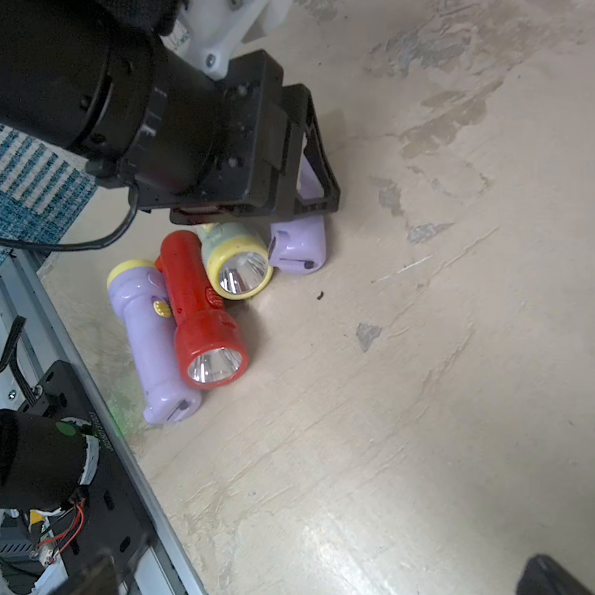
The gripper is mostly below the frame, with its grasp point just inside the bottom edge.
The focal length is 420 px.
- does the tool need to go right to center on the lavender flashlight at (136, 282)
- nope
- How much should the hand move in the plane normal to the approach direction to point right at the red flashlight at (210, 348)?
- 7.3 centimeters to the left; 3.2 centimeters down
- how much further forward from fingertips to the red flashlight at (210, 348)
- ~17.8 centimeters
